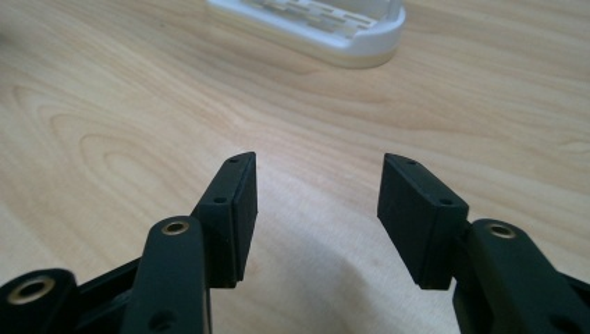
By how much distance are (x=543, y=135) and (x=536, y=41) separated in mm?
111

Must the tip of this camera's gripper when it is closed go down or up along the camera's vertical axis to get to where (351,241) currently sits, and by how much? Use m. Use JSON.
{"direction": "down", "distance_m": 0.026}

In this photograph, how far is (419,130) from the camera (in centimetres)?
17.2

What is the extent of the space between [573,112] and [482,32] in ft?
0.312

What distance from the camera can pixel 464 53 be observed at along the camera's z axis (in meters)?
0.221

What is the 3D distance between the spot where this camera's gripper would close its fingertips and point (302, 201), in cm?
3.3

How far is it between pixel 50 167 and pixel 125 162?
0.038 metres

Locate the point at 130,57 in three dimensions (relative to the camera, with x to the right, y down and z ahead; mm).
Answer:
(-118, -78, 216)

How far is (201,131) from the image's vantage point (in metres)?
0.171

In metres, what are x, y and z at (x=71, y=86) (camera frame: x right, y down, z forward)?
(-0.145, -0.052, 0.195)

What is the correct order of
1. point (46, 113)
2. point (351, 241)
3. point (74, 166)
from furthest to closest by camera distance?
point (46, 113) → point (74, 166) → point (351, 241)

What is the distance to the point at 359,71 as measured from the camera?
206 millimetres

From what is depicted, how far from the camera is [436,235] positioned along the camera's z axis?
7.2cm

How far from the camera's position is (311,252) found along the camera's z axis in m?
0.128

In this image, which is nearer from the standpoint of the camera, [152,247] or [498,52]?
[152,247]

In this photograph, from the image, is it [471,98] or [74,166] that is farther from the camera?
[471,98]

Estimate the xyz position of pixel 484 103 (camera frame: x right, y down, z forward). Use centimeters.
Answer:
(11.8, -3.9, 18.7)

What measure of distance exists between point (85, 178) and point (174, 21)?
160mm

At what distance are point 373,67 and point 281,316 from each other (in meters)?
0.169

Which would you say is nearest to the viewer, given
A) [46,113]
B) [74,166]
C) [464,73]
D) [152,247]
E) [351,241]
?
[152,247]

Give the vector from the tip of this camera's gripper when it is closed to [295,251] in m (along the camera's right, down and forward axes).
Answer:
(-0.008, 0.029, 0.016)

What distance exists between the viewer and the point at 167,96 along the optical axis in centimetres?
19.0

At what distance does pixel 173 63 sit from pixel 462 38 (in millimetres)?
220

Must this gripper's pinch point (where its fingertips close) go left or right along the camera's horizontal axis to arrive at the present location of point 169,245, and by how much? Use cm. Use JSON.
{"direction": "left", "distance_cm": 3.5}

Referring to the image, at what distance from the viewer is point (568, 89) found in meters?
0.197

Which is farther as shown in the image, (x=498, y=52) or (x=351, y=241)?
(x=498, y=52)

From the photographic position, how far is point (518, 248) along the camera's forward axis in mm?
61
